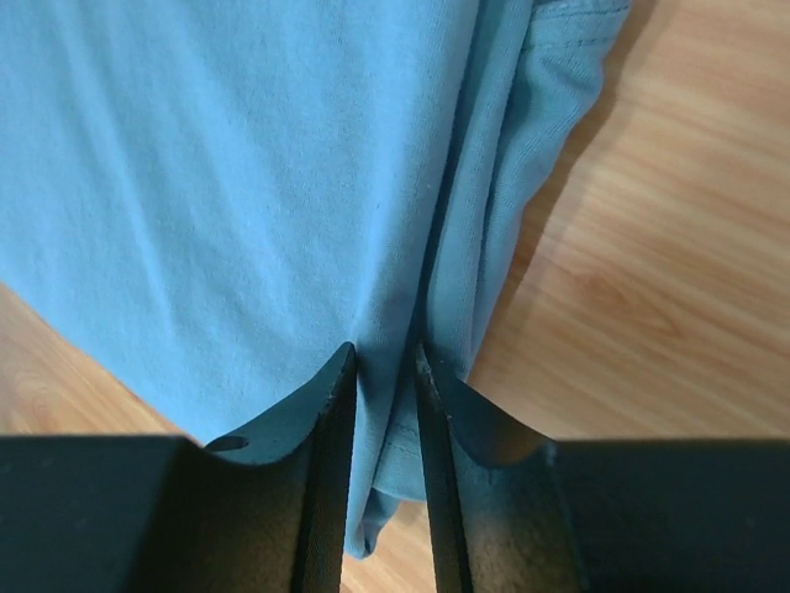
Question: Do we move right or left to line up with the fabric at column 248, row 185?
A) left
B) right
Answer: A) left

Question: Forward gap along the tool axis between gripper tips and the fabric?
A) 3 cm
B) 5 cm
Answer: B) 5 cm

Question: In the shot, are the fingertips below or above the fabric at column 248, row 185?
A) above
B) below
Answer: B) below

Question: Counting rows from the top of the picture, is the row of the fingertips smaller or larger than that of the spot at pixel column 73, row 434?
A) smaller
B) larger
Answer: A) smaller

